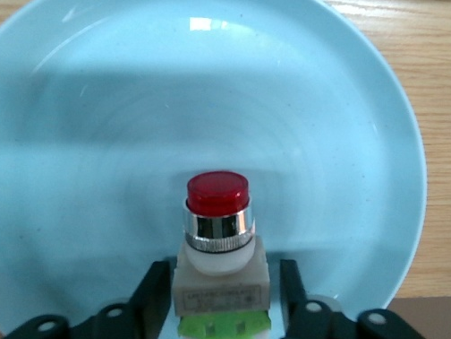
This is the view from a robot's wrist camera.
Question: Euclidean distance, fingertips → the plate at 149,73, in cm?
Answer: The separation between the fingertips and the plate at 149,73 measures 9.9 cm.

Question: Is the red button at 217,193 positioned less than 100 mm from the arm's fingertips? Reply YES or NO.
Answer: YES

